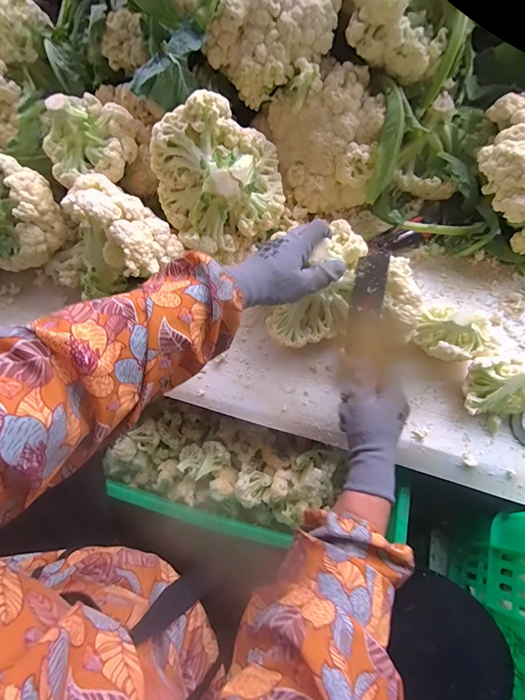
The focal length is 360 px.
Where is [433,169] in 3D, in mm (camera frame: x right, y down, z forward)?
(278, -295, 586)

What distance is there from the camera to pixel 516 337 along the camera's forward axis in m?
0.527

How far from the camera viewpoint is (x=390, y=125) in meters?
0.515

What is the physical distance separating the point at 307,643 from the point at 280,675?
1.49 inches

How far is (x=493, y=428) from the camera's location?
46.9cm

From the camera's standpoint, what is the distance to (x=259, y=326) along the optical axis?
558mm

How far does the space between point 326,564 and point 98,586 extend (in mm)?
238

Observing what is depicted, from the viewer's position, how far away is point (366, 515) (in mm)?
348

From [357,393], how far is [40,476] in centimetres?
30.7

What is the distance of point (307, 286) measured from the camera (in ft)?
1.369

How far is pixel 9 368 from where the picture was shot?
0.825 ft

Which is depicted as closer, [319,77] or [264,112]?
[319,77]

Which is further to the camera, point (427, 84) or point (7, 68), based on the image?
point (7, 68)

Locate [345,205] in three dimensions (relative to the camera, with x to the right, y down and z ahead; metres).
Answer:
(0.141, -0.245, 0.612)

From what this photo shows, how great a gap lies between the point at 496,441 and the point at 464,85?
534 millimetres

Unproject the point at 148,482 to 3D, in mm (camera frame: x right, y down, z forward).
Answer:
(-199, 231, 628)

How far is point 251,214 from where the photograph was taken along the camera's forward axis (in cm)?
55.7

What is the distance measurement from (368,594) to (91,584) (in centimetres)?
27.5

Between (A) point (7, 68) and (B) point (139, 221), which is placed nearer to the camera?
(B) point (139, 221)

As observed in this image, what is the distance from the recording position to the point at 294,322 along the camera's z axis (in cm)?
50.7

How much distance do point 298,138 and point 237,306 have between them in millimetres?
362
